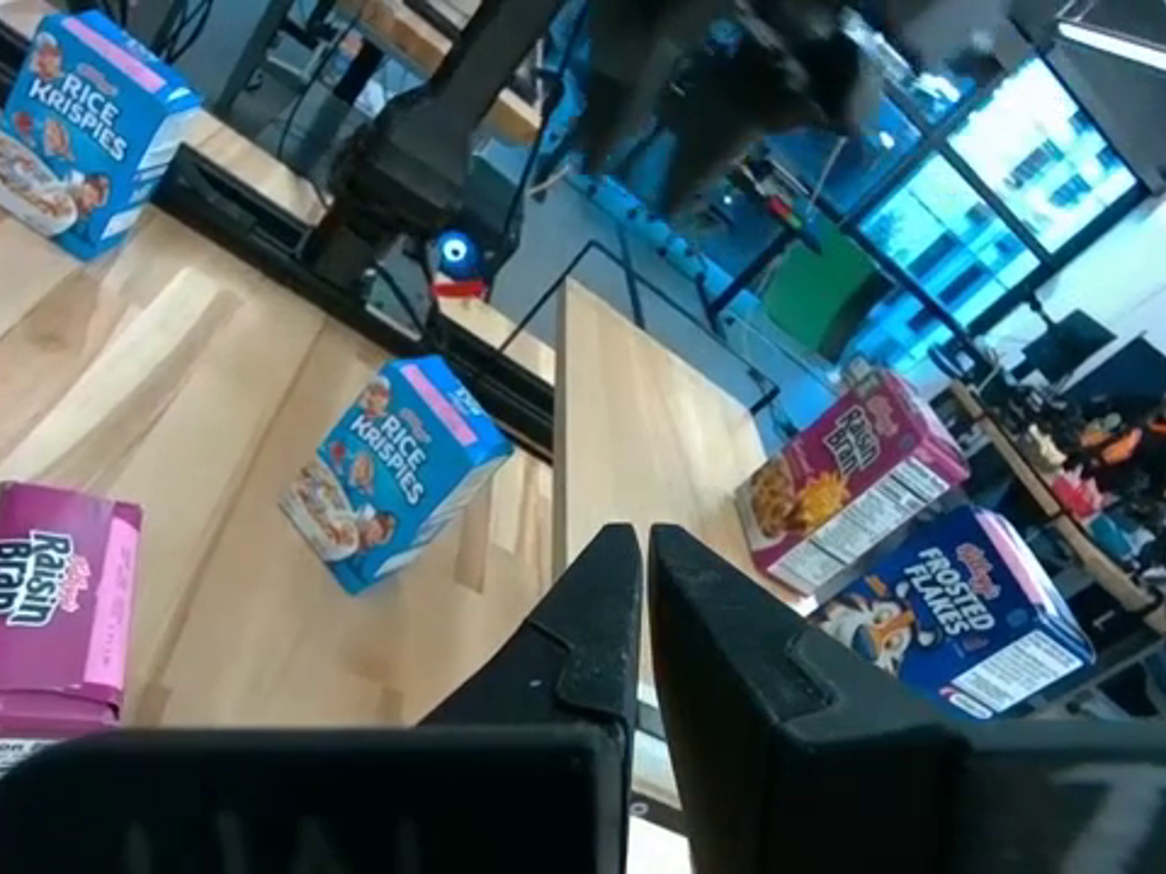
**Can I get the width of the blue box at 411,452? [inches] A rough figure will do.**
Around 3 in across.

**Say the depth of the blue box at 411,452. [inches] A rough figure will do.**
Maybe 16 in.

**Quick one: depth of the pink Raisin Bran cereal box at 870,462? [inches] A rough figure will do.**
17 in.

